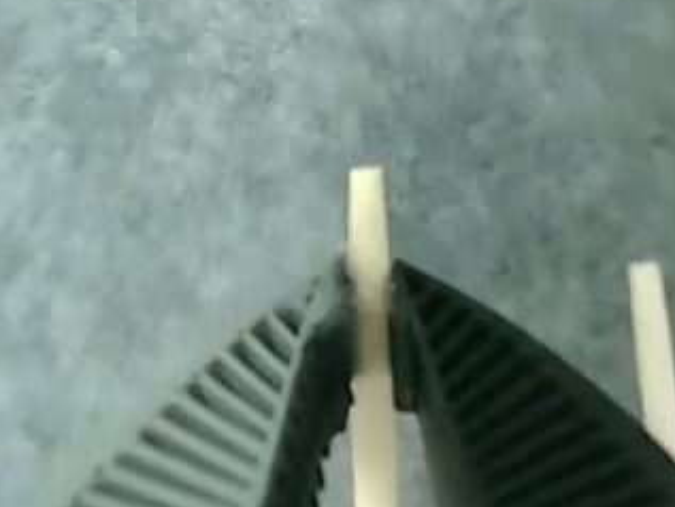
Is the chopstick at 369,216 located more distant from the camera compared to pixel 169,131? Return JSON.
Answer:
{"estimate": false}
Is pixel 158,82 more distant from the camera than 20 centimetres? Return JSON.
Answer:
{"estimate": false}
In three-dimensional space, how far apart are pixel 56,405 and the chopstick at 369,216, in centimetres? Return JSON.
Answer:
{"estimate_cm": 6.5}
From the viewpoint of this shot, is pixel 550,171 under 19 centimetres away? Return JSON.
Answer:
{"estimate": true}
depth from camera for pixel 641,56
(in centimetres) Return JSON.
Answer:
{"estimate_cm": 14.8}
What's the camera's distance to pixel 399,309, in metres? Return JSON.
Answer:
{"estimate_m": 0.124}
